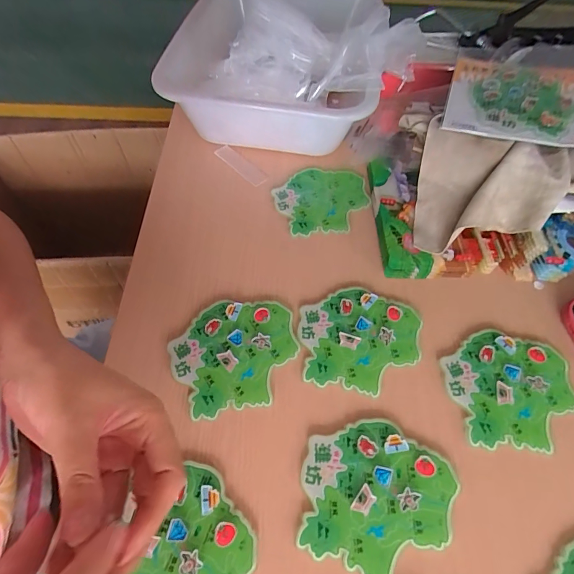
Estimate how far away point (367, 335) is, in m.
0.34
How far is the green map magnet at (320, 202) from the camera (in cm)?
43.3
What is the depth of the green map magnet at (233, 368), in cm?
32.8
